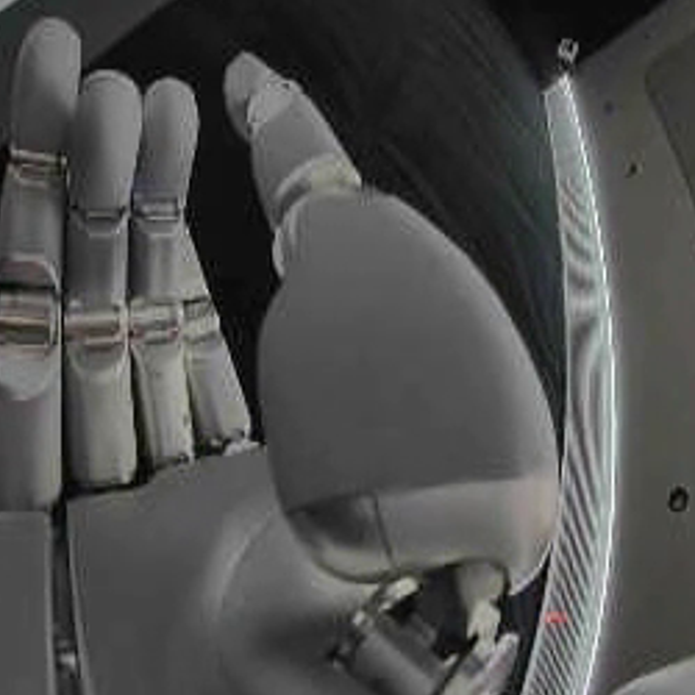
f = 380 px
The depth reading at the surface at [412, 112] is 1.2 m.
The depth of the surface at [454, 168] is 1.3 m.
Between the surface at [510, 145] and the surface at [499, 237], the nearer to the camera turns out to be the surface at [499, 237].
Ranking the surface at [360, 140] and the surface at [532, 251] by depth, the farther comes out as the surface at [532, 251].
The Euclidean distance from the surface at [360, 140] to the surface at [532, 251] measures 1.1 m.
